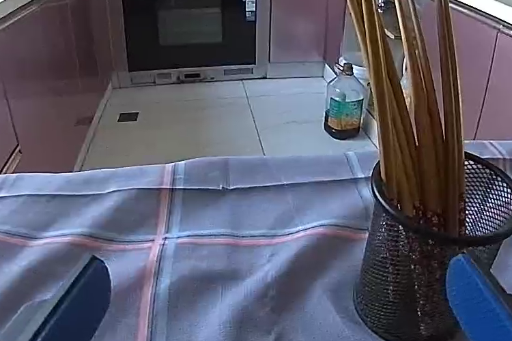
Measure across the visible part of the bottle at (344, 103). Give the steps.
Actual size ≈ 35.2 cm
Edge pixels: (341, 140), (349, 62)
Size in the image = √((349 − 341)² + (140 − 62)²) = 78 px
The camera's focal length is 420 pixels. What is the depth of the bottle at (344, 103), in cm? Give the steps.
Depth = focal length × actual size ÷ size in the image = 420 × 35.2 ÷ 78 = 189.5 cm
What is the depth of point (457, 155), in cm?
24.1
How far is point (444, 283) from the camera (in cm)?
20.1
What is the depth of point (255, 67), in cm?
245.7
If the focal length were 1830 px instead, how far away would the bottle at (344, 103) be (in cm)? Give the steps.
Depth = focal length × actual size ÷ size in the image = 1830 × 35.2 ÷ 78 = 825.8 cm
